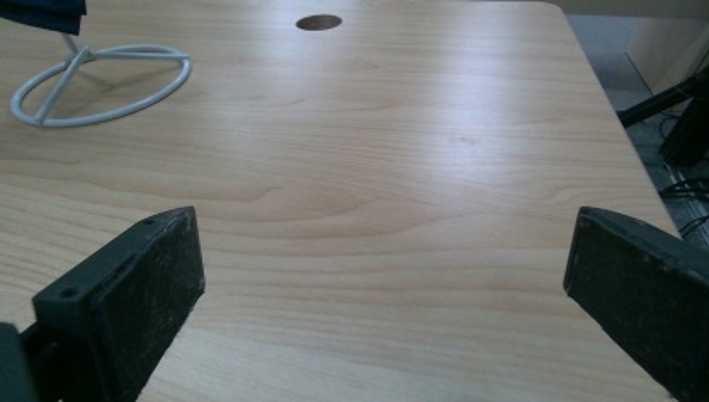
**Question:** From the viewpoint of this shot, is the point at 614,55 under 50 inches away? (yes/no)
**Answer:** No.

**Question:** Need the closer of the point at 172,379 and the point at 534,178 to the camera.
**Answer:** point at 172,379

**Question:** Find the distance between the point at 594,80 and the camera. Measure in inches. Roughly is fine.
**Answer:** 11

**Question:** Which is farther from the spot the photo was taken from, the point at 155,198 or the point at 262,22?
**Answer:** point at 262,22

